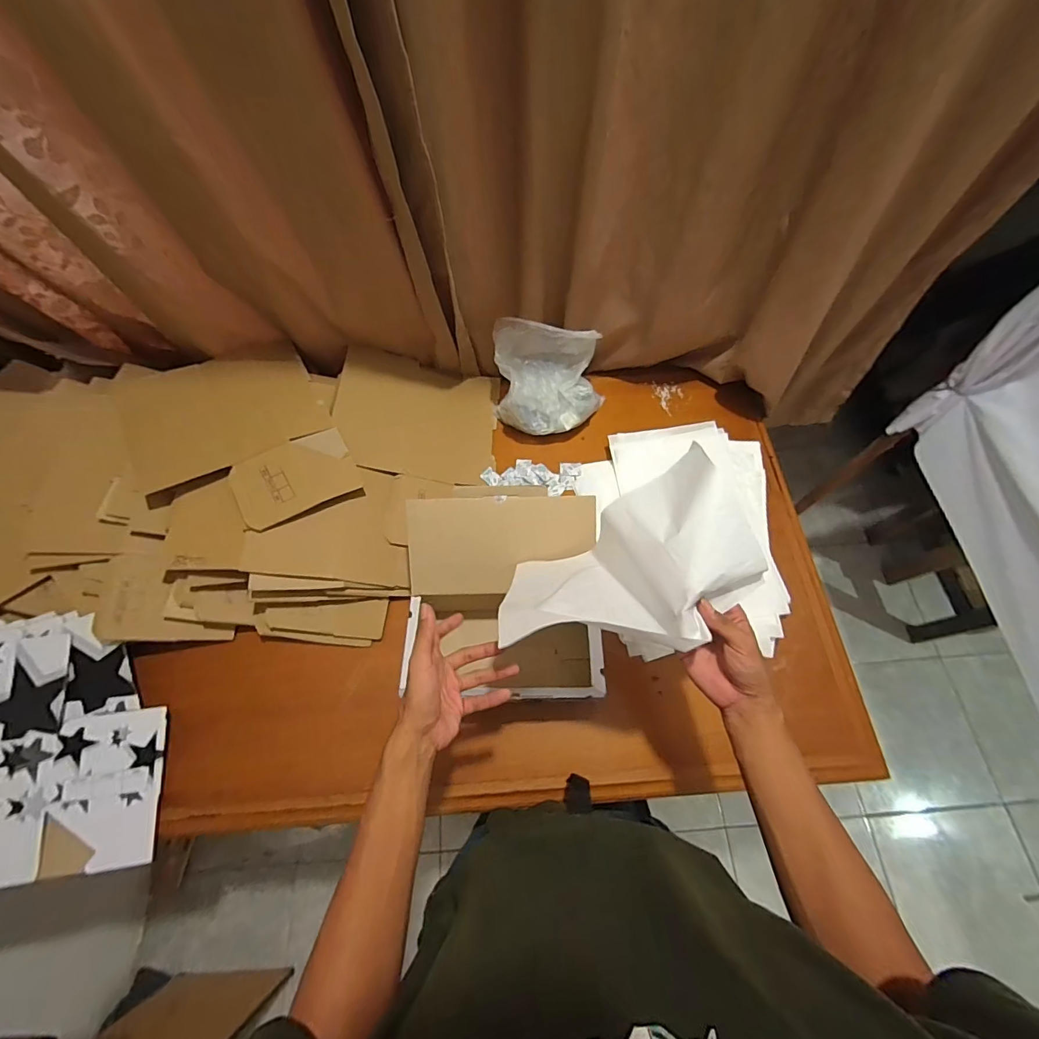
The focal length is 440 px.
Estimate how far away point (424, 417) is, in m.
0.854
